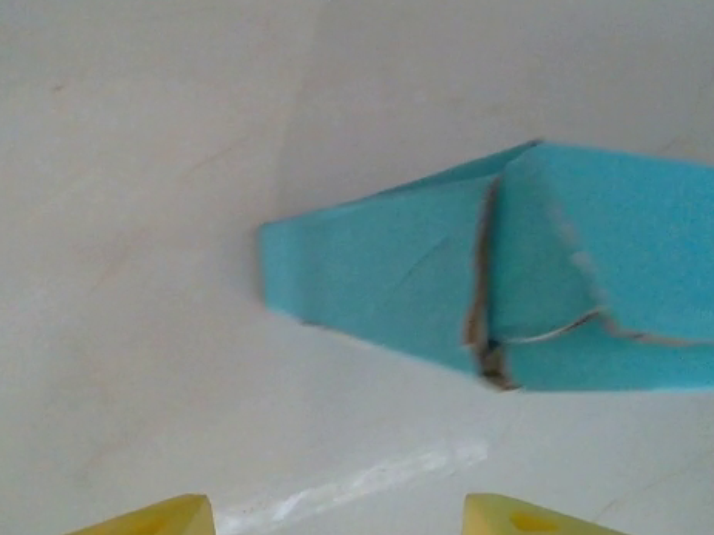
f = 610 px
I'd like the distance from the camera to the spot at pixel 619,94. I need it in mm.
251 millimeters
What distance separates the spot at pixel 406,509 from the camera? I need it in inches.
8.7 inches
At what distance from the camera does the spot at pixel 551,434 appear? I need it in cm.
24.3 centimeters
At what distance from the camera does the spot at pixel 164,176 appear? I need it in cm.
19.1 centimeters
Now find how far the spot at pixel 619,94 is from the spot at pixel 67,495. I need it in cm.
25.1 centimeters
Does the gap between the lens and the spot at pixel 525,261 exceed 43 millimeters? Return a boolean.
true
